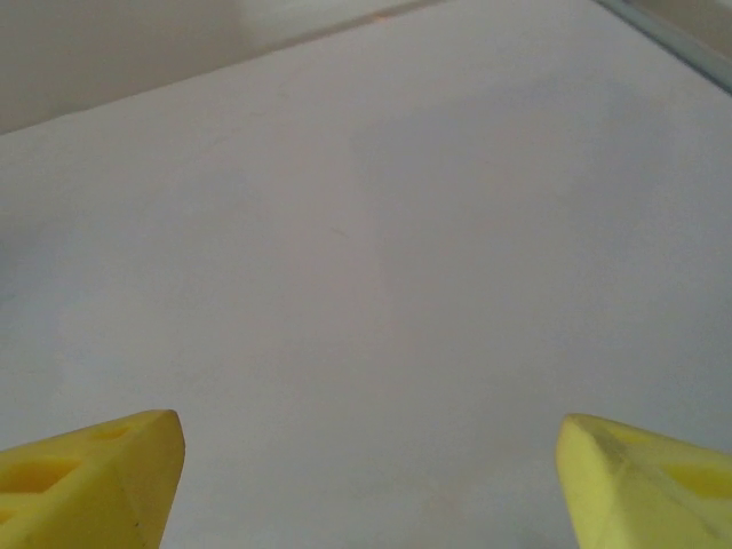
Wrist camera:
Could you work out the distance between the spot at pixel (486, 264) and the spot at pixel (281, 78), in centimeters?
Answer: About 25.4 cm
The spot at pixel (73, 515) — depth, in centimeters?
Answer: About 6.2 cm
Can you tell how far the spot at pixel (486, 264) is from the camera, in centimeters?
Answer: About 20.2 cm
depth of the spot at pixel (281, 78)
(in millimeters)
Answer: About 362 mm
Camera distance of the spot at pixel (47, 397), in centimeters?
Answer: About 20.7 cm
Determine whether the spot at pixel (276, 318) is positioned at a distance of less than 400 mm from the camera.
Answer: Yes
